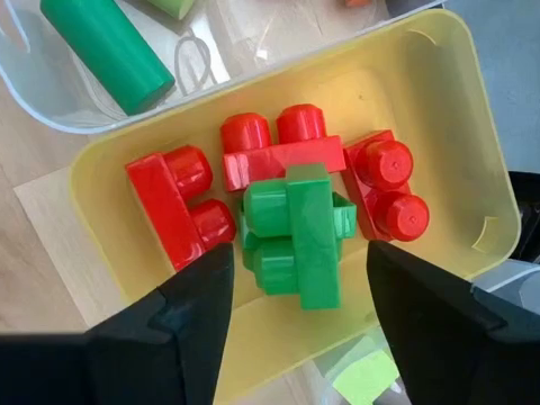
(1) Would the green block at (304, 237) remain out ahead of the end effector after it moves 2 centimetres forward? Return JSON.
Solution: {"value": true}
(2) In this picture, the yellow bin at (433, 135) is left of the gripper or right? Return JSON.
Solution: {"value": "right"}
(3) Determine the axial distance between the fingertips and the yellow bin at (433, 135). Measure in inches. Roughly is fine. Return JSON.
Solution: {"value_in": 4}
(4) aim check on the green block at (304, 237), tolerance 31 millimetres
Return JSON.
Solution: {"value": true}
